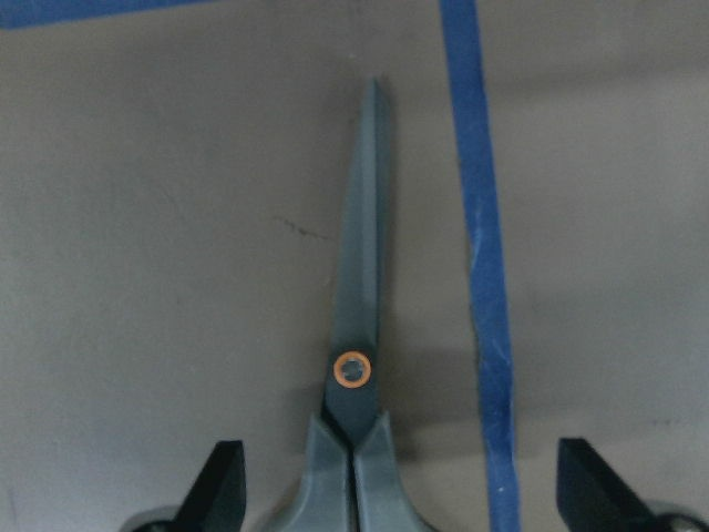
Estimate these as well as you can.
### What's the distance to the spot at pixel (x=76, y=423) from the camera position? I need it in mm. No need to be exact. Say it as you would aloud.
One hundred fifty-seven millimetres

### So how far away from us is the scissors @ (x=357, y=331) in this picture? I need it in mm. No need to be exact. Say it as you would aloud.
One hundred forty-nine millimetres

### Camera-to-spot at pixel (x=44, y=153) range? I need it in mm. No need to be exact. Say it as you would aloud.
One hundred forty-four millimetres

### Is the spot at pixel (x=449, y=458) less than 70 millimetres out from the lens?
No

### how far away is the spot at pixel (x=229, y=90) from the camera in this shot
I need it in mm. No need to be exact. Say it as you would aloud.
One hundred forty-two millimetres

